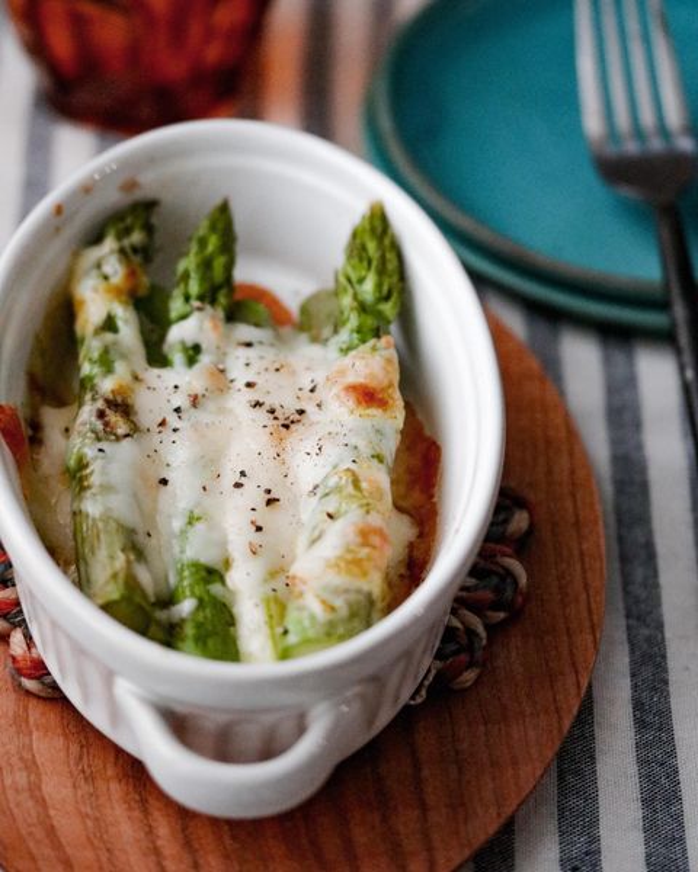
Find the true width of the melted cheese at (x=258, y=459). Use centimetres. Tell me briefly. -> The melted cheese at (x=258, y=459) measures 7.5 centimetres across.
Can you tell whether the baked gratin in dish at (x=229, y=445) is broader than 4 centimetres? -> Yes
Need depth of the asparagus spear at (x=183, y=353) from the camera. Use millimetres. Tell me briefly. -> The asparagus spear at (x=183, y=353) sits 462 millimetres from the camera.
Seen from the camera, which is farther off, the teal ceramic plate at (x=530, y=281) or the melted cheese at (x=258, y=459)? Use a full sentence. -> As for the teal ceramic plate at (x=530, y=281) and the melted cheese at (x=258, y=459), the farther away is the teal ceramic plate.
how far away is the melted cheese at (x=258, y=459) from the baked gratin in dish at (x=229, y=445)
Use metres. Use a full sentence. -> A string stretched from the baked gratin in dish at (x=229, y=445) to the melted cheese at (x=258, y=459) would measure 0.009 metres.
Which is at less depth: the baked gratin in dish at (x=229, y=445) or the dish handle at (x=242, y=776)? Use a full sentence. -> Between the baked gratin in dish at (x=229, y=445) and the dish handle at (x=242, y=776), the one that comes first in depth is the dish handle.
